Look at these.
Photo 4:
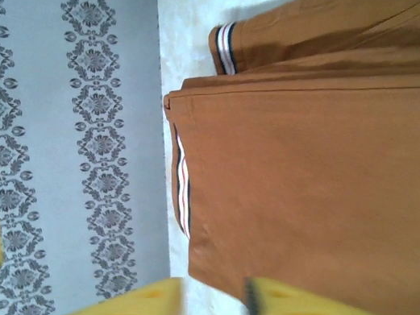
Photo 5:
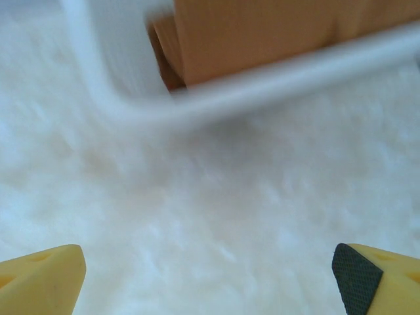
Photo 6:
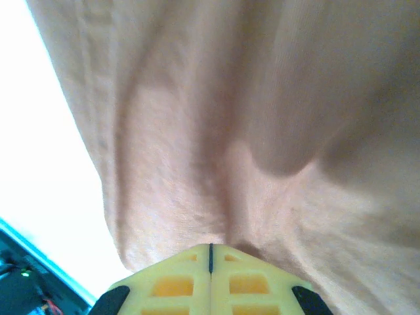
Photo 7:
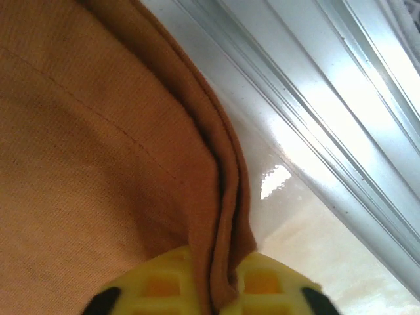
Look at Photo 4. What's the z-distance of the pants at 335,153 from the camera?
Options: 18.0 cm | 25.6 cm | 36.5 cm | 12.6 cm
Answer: 18.0 cm
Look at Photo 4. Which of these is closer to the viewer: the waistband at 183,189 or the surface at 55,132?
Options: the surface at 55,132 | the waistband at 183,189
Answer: the waistband at 183,189
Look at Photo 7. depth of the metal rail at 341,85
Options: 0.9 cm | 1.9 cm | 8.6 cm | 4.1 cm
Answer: 8.6 cm
